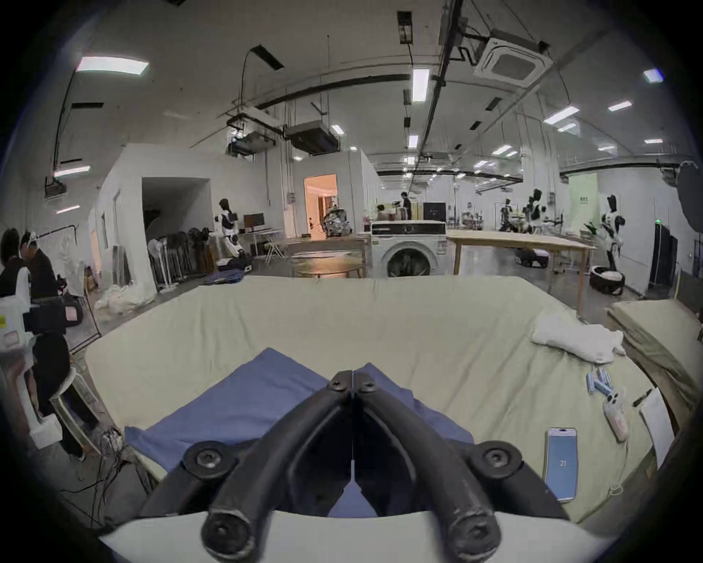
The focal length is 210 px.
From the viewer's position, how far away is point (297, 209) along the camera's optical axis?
6626 millimetres

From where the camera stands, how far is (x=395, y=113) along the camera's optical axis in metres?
6.17

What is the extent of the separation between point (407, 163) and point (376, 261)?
24.175 ft

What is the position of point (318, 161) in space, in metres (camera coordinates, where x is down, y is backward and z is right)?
(-3.945, -6.087, -1.074)

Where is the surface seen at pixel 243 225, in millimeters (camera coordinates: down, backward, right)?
(-1604, -5314, -3078)

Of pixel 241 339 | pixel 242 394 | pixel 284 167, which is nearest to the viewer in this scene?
pixel 242 394

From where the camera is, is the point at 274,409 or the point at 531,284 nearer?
the point at 274,409

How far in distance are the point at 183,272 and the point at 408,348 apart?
17.994 ft

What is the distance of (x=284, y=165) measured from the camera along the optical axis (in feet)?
19.10

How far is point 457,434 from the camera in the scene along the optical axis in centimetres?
25.7

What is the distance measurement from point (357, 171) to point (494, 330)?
6533mm

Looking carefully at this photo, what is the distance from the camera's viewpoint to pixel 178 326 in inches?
25.41

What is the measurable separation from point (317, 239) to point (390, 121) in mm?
7626

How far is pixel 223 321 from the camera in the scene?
0.70 m

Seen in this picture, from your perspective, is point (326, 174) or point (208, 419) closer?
point (208, 419)

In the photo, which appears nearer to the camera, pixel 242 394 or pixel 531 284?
pixel 242 394

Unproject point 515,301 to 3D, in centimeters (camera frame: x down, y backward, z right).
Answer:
(8.0, -68.6, 68.0)

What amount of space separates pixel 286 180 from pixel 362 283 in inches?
249.18

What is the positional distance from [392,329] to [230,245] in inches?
159.19

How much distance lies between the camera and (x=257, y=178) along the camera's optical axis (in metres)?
5.71

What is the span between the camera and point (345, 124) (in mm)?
6819

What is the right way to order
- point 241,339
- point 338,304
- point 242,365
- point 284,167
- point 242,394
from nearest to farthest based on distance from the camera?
point 242,394
point 242,365
point 241,339
point 338,304
point 284,167

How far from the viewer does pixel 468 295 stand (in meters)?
0.80
